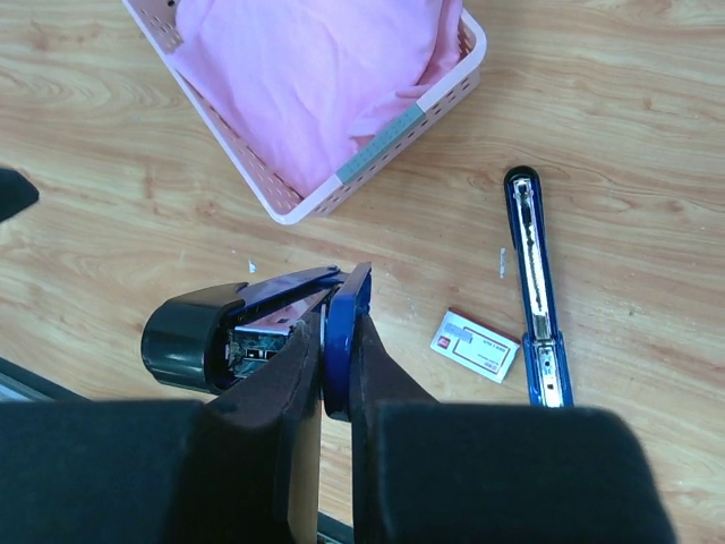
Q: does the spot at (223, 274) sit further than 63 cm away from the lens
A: no
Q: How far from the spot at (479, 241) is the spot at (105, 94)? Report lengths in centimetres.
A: 47.6 cm
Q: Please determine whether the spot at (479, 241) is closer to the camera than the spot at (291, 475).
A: no
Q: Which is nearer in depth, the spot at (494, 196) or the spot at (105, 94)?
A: the spot at (494, 196)
